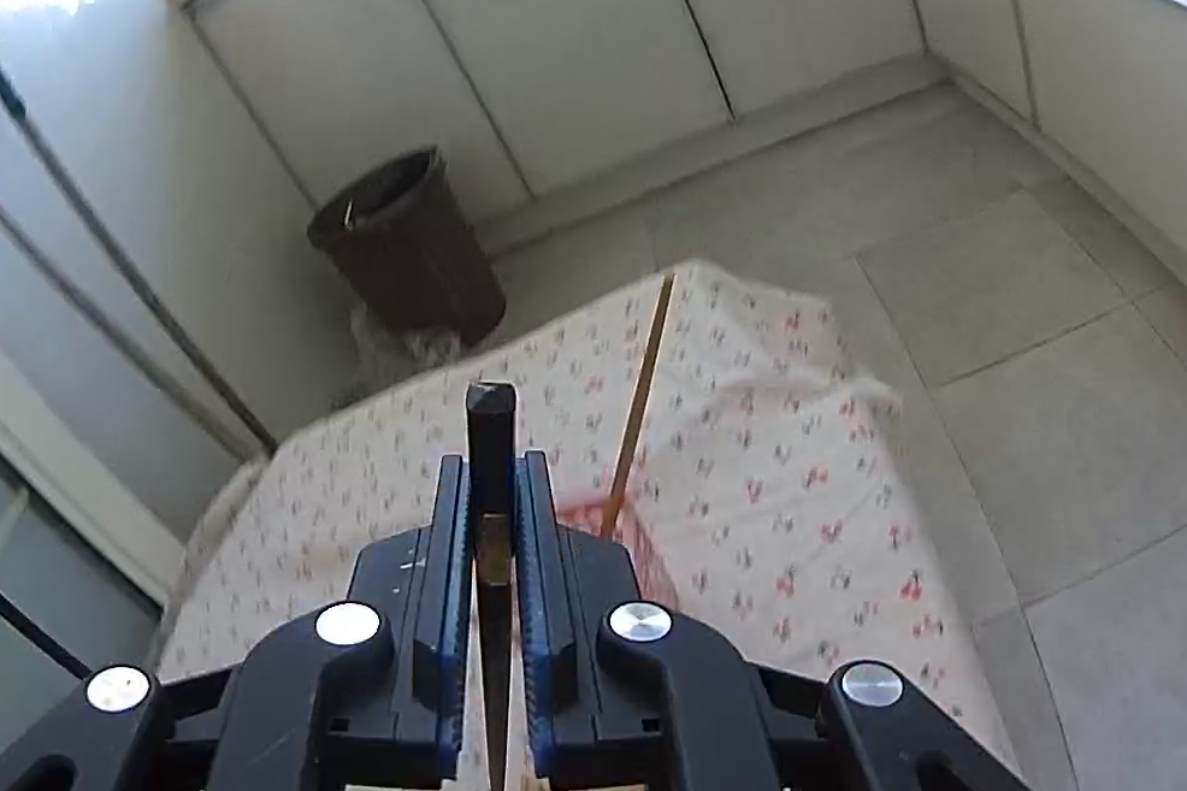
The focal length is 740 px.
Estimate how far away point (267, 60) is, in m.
1.281
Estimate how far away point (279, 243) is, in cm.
129.8
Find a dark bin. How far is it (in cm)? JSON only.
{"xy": [396, 234], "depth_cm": 113.9}
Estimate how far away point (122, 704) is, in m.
0.061
